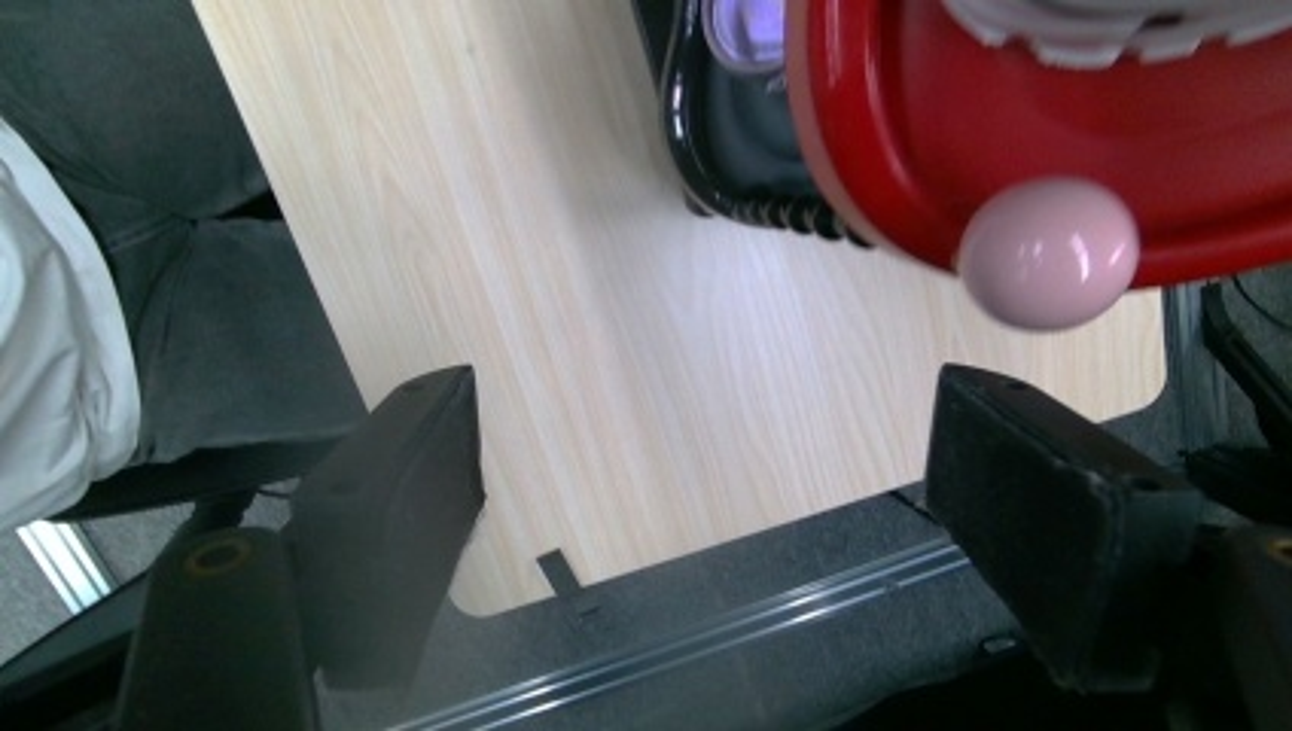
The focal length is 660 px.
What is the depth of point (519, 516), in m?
0.507
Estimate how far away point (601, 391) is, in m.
0.486
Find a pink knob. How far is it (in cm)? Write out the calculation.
Position in the image: (1049, 254)
Opposite edges: (1048, 178), (1048, 330)
Size in the image = 330 − 178 = 152 px
Physical size ≈ 3.1 cm
Depth = focal length × physical size ÷ size in the image = 660 × 3.1 ÷ 152 = 13.5 cm
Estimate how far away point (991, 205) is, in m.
0.137
